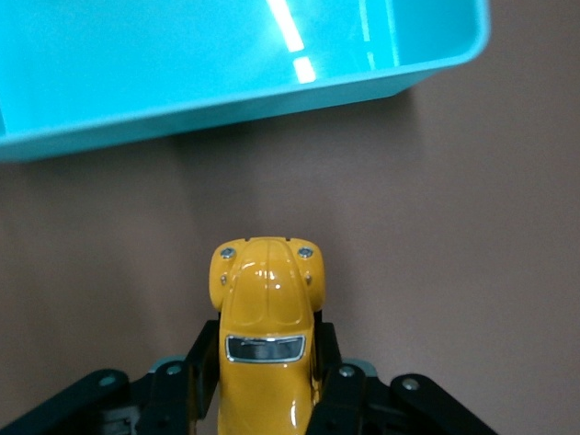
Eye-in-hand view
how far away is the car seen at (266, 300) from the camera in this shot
Close to 136 millimeters.

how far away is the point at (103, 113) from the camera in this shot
Close to 268 millimeters.

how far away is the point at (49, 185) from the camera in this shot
Close to 277 millimeters.

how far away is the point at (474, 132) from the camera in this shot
Close to 269 millimeters.

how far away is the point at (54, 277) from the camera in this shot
Close to 285 millimeters.

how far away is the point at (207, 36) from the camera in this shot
Close to 261 millimeters.

